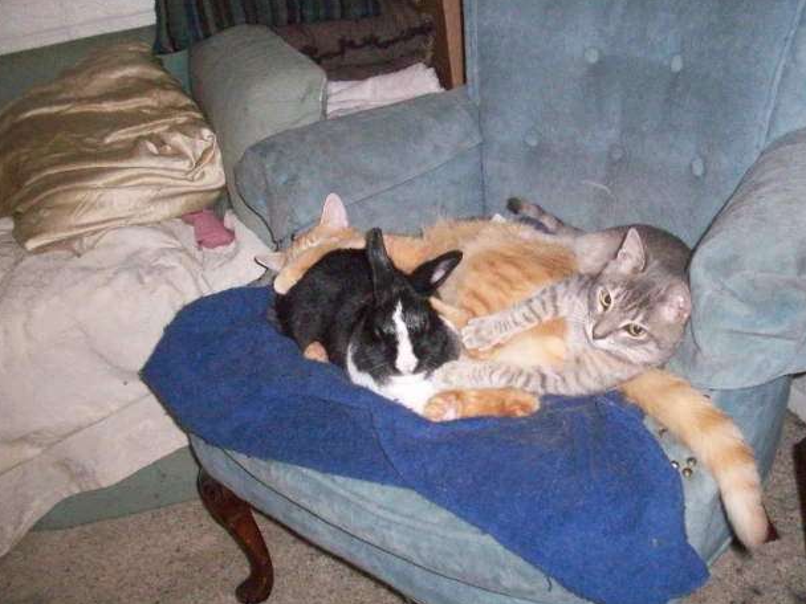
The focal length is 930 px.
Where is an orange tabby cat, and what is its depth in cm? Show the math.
Pixel: (512, 282)
Edge pixels: (325, 207), (758, 477)
Size in pixels = √((758 − 325)² + (477 − 207)²) = 510 px
True size ≈ 64.8 cm
Distance from the camera = focal length × true size ÷ size in pixels = 930 × 64.8 ÷ 510 = 118.2 cm
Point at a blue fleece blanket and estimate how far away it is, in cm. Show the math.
Pixel: (461, 466)
Edge pixels: (159, 347), (704, 566)
Size in pixels = √((704 − 159)² + (566 − 347)²) = 587 px
True size ≈ 61.3 cm
Distance from the camera = focal length × true size ÷ size in pixels = 930 × 61.3 ÷ 587 = 97.1 cm
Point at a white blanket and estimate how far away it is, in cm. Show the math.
Pixel: (379, 90)
Edge pixels: (326, 102), (436, 77)
Size in pixels = √((436 − 326)² + (102 − 77)²) = 113 px
True size ≈ 21.1 cm
Distance from the camera = focal length × true size ÷ size in pixels = 930 × 21.1 ÷ 113 = 173.7 cm
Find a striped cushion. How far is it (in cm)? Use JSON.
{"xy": [252, 5], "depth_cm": 169.4}
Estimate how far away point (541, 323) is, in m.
1.162
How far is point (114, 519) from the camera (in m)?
1.515
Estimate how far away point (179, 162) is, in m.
1.450
